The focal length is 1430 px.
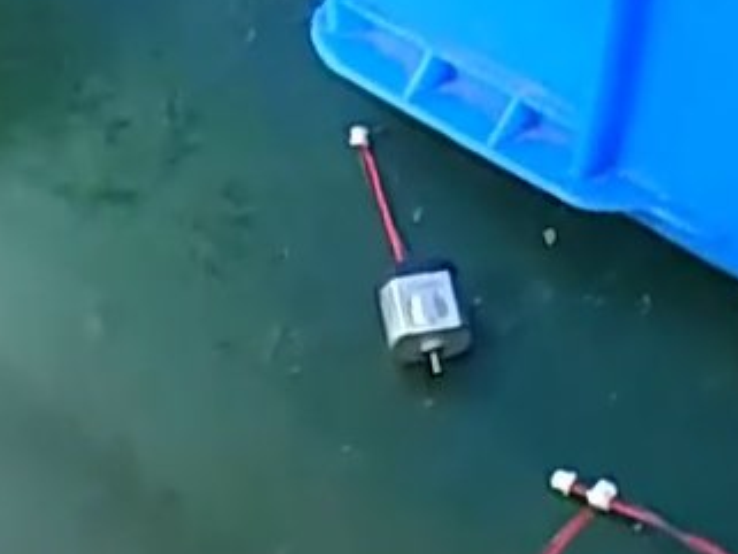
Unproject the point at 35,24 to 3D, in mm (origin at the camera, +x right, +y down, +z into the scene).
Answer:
(-102, -77, 437)

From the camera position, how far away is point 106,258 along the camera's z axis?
0.374m

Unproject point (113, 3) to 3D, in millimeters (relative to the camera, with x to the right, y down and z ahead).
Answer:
(-79, -85, 443)

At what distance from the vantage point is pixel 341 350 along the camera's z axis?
1.156 feet

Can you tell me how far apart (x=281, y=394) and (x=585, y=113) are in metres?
0.100

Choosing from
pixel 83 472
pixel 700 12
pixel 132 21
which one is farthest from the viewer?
pixel 132 21

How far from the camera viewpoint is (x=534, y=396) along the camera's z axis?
34.2 centimetres

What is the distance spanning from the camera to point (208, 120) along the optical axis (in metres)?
0.415

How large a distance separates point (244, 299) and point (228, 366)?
22mm

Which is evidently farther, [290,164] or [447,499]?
[290,164]

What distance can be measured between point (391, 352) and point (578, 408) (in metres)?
0.047

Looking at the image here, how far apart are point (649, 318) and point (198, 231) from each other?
0.120 m

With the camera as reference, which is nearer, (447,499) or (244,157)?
(447,499)

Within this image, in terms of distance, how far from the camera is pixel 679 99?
32.0 centimetres

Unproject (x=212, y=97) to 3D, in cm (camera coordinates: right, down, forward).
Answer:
(-4.6, -5.3, 41.9)

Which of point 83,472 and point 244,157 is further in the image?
point 244,157

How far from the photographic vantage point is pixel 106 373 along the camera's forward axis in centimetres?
35.2

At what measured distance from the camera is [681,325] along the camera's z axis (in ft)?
1.153

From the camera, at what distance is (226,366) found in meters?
0.349

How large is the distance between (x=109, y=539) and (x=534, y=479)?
9.7cm

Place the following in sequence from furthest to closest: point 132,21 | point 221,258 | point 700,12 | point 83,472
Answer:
1. point 132,21
2. point 221,258
3. point 83,472
4. point 700,12

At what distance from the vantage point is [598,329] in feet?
1.162

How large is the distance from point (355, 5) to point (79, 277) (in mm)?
102
